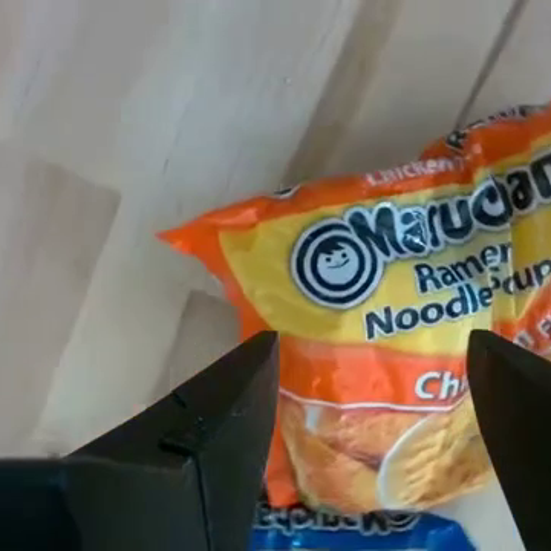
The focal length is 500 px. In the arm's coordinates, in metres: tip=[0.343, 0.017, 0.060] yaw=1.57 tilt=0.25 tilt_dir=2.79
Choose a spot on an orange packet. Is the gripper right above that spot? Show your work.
Orange packet: at (433, 306)
Where the gripper would land: (372, 336)
Gap right in the picture ≈ 0.017 m
Gap up in the picture ≈ 0.007 m
Picture right, in the arm's axes = (cos(yaw), sin(yaw)) = (cos(1.57), sin(1.57)) = (0.001, 1.000)
Picture up, in the arm's axes = (-sin(yaw), cos(yaw)) = (-1.000, 0.001)
Move = gap right * picture right + gap up * picture up = 0.017 * (0.001, 1.000) + 0.007 * (-1.000, 0.001) = (-0.007, 0.017) m
New position = tip + move = (0.343, 0.017) + (-0.007, 0.017) = (0.336, 0.034) m
Distance to move = sqrt((-0.007)^2 + 0.017^2) = 0.018 m
Lined up (within 0.02 m)? 0.018 < 0.02, so yes
